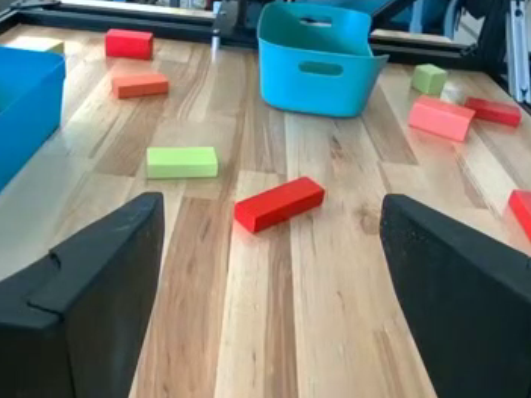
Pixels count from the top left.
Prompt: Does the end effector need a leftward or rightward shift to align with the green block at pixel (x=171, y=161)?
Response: To line up with the green block at pixel (x=171, y=161), the gripper must shift left.

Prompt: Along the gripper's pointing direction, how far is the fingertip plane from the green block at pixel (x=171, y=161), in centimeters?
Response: The forward distance from the fingertips along the gripper's pointing direction to the green block at pixel (x=171, y=161) is 29.5 centimeters.

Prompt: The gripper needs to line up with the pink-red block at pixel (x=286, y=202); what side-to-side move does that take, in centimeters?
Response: The lateral move that lines the hand up with the pink-red block at pixel (x=286, y=202) is 2.7 centimeters to the right.

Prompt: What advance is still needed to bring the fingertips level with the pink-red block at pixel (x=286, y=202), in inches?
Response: The axial distance from the jaws to the pink-red block at pixel (x=286, y=202) is 9.7 inches.

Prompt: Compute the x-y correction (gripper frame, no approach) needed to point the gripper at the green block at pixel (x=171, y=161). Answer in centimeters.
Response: The in-plane displacement from the gripper axis to the green block at pixel (x=171, y=161) amounts to 6.8 centimeters to the left and 11.3 centimeters down.

